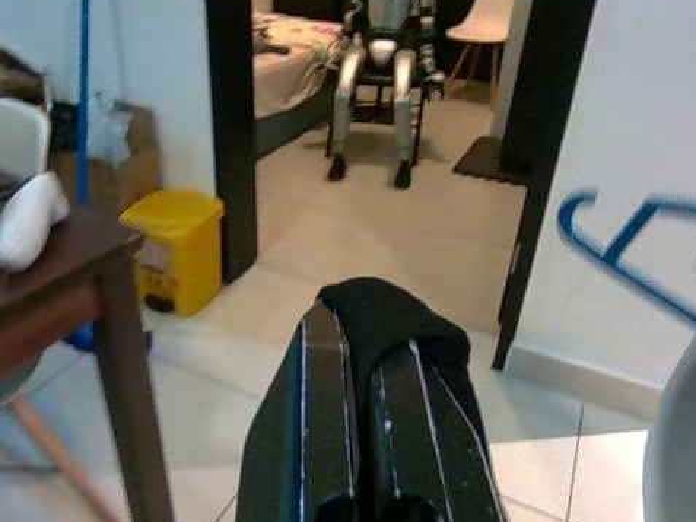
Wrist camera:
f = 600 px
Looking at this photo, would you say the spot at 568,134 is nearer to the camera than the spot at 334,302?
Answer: No.
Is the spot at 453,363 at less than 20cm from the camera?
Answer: Yes.
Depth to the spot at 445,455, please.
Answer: Somewhere near 7.3cm.
